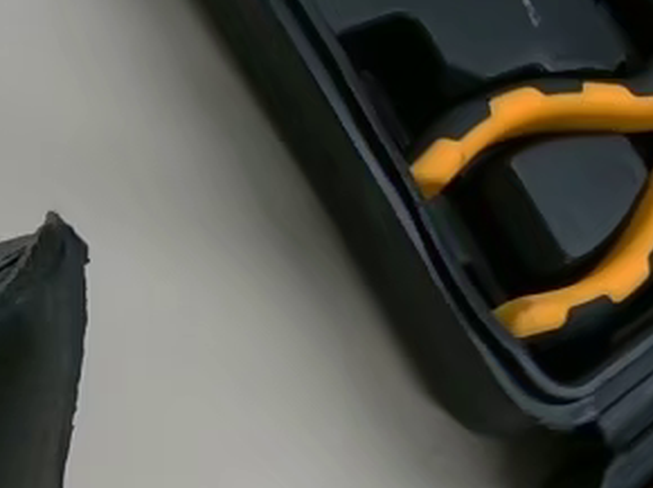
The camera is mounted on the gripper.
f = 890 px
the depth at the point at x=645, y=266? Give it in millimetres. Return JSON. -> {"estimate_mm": 167}
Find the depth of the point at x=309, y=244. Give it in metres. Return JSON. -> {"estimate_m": 0.162}
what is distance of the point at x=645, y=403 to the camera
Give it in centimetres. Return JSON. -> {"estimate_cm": 15.9}
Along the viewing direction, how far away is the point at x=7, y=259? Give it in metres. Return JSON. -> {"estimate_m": 0.081}
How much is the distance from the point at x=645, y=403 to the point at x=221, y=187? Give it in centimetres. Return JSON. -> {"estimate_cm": 8.6}
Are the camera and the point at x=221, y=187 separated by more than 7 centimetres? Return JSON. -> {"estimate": true}
